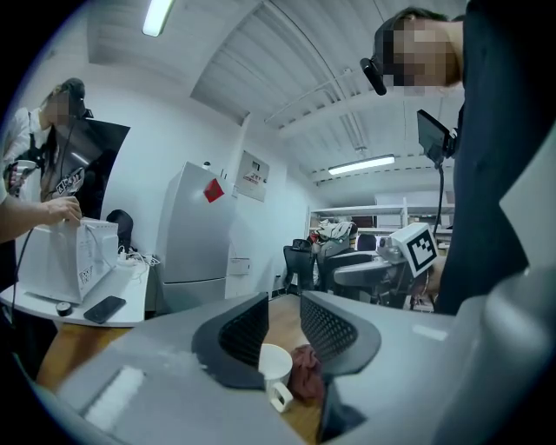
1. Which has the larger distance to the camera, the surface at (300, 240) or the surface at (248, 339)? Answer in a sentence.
The surface at (300, 240) is the more distant one.
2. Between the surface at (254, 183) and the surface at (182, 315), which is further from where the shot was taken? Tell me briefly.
Probably the surface at (254, 183).
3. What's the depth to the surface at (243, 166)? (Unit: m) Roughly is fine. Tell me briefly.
Estimated at 1.5 m.
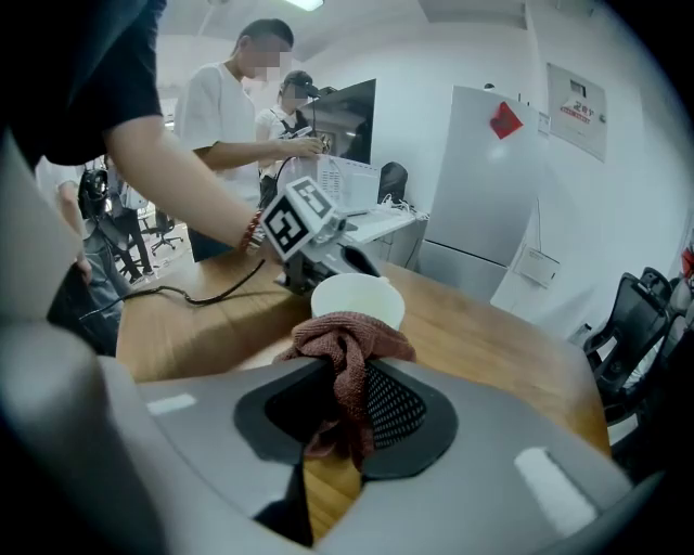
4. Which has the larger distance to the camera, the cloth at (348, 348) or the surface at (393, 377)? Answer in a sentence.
The cloth at (348, 348) is the more distant one.
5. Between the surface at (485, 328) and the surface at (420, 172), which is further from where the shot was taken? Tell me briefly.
Probably the surface at (420, 172).
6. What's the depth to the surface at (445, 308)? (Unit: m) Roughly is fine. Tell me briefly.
Estimated at 0.3 m.
